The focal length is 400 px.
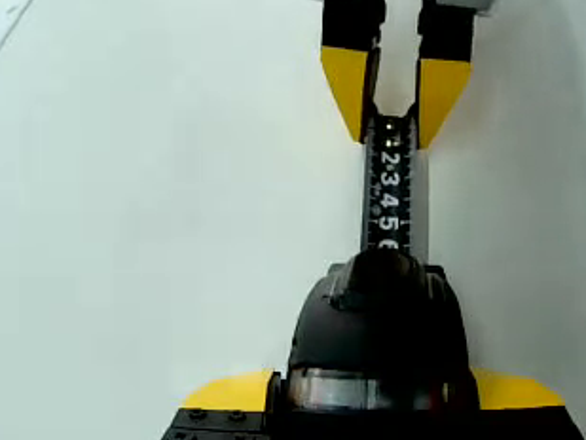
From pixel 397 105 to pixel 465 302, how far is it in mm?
107

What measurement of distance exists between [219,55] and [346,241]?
0.499 feet

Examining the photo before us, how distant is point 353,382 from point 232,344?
107mm

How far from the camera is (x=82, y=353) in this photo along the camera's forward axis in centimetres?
20.1

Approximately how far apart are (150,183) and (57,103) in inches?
5.81

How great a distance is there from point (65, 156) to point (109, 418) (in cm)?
17.5

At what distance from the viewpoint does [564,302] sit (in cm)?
14.5

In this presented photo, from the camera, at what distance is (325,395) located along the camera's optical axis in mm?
84

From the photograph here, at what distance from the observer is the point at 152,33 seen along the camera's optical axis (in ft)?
0.91

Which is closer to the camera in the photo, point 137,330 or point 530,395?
point 530,395

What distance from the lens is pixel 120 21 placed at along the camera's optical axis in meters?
0.30

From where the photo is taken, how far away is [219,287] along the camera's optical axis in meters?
0.19

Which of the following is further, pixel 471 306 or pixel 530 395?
pixel 471 306

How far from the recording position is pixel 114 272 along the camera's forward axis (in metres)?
0.21

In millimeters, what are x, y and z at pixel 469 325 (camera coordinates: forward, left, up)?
(155, -72, -47)

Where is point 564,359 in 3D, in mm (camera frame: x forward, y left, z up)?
(137, -112, -65)

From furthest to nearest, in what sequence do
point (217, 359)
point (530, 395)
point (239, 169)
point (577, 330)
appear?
point (239, 169) → point (217, 359) → point (577, 330) → point (530, 395)

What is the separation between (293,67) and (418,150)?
0.10 metres

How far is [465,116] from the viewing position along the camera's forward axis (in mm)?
187

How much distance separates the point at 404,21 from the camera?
219mm

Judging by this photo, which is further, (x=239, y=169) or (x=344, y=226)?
(x=239, y=169)

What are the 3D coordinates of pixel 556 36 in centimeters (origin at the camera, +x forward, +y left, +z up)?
(18.8, -15.8, 11.3)

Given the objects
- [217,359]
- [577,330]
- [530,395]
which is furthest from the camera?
[217,359]
